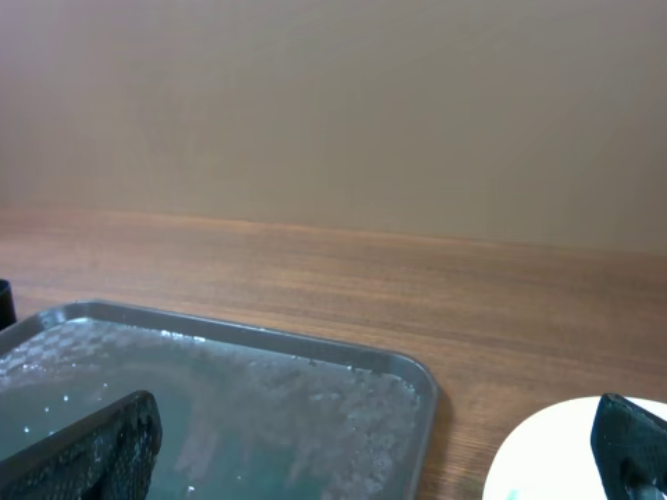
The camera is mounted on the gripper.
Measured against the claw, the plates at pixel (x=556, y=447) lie right.
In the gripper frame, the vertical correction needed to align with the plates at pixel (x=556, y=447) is 6.5 in down.
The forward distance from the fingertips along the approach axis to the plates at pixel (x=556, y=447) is 5.4 in.
